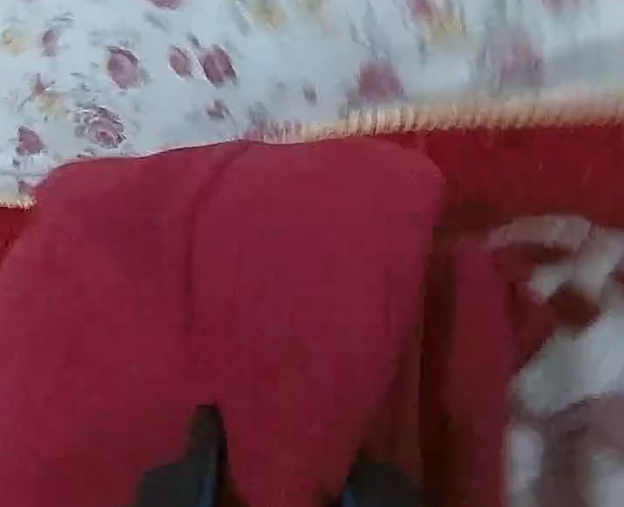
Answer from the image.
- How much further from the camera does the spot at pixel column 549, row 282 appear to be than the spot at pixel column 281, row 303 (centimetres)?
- around 6.1 centimetres
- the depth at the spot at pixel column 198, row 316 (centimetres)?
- around 13.9 centimetres
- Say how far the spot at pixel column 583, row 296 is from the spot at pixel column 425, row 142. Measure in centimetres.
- around 13.0 centimetres
